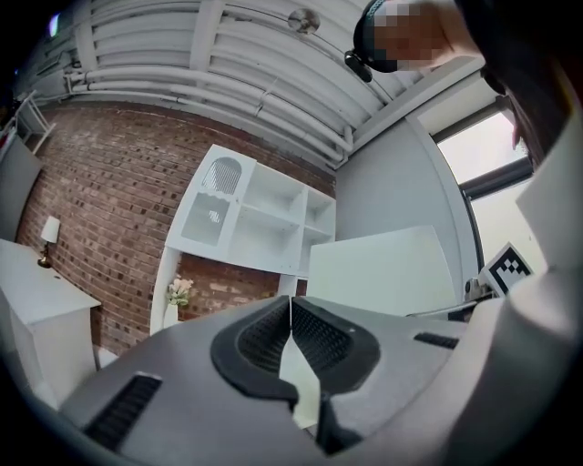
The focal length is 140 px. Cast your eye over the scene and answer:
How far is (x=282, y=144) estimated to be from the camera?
144.7cm

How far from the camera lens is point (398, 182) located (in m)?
1.01

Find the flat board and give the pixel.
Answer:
(383,271)

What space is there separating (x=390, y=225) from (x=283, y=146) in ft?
4.59

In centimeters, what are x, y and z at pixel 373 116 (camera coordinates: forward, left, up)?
(118.4, -96.6, 133.4)

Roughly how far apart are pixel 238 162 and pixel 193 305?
96.5cm

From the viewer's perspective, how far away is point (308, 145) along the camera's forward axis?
1394 millimetres

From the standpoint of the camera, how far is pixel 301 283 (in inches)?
43.35

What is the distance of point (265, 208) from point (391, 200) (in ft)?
3.59

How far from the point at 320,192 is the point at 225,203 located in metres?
0.72

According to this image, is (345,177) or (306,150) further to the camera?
(345,177)

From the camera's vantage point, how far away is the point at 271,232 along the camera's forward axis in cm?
104.8

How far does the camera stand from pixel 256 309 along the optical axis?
83 mm

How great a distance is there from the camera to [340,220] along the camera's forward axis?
1536 mm

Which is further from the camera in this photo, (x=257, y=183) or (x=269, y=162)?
(x=269, y=162)

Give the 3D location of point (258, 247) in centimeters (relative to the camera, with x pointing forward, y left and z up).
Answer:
(97.1, 23.7, -11.8)

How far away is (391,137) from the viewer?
1.14 metres

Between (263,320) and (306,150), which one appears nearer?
(263,320)
